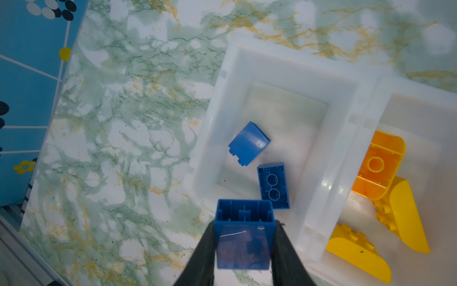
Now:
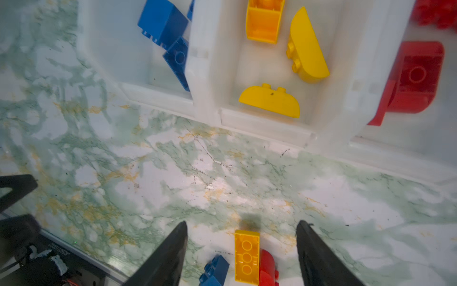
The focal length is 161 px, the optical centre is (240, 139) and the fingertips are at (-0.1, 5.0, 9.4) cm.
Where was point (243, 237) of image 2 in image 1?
out of view
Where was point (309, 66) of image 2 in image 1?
[407, 238]
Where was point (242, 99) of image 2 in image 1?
[329, 248]
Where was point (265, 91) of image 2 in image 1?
[354, 246]
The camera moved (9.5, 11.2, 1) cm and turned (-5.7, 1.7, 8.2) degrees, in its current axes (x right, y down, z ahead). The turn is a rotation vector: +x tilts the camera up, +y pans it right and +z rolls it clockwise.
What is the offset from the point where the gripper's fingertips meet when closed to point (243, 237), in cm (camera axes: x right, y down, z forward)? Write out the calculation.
Same point in image 1: out of view, so can't triangulate
Depth ≈ 20.1 cm
Right of the camera ≈ 0.3 cm
Down from the camera ≈ 11.6 cm
From the fingertips = (right, down, depth) - fingertips = (0.3, 11.6, 20.1) - (-0.1, 5.0, 9.4) = (0.4, 6.6, 10.7) cm
Between the fingers? no
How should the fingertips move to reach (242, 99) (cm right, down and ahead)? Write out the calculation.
Same point in image 1: (329, 248)
Lens distortion: small, but non-square pixels can throw off triangulation
Depth ≈ 16.6 cm
Right of the camera ≈ 0.2 cm
Down from the camera ≈ -3.8 cm
From the fingertips = (right, down, depth) - fingertips = (0.2, -3.8, 16.6) - (-0.1, 5.0, 9.4) = (0.3, -8.8, 7.2) cm
Between the fingers? no
